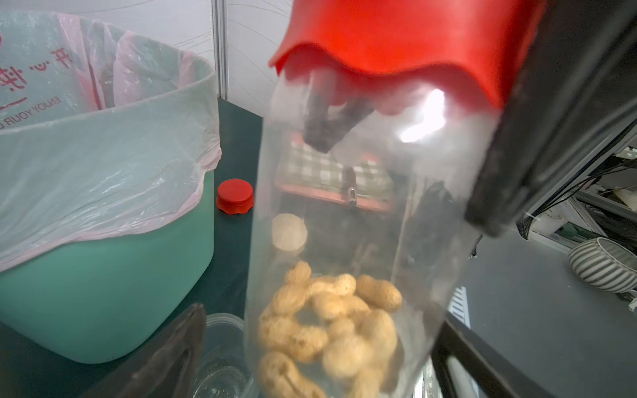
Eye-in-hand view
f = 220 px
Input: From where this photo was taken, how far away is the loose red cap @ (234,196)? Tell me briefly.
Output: Looking through the camera, the loose red cap @ (234,196) is about 416mm away.
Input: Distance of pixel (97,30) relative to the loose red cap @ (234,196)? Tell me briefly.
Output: The loose red cap @ (234,196) and pixel (97,30) sit about 259mm from each other.
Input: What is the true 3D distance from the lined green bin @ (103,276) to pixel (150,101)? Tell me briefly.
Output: The 3D distance between the lined green bin @ (103,276) and pixel (150,101) comes to 128mm.
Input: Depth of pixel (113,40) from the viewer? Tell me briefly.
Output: The distance from the camera to pixel (113,40) is 238mm.
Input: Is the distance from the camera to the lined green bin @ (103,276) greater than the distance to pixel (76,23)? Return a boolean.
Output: false
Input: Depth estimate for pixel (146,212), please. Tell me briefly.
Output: Pixel (146,212) is at a depth of 152mm.
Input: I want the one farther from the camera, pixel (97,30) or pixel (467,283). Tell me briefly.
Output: Comparing pixel (97,30) with pixel (467,283), the object at greater depth is pixel (467,283).
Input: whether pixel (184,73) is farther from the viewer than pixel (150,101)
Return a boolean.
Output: true
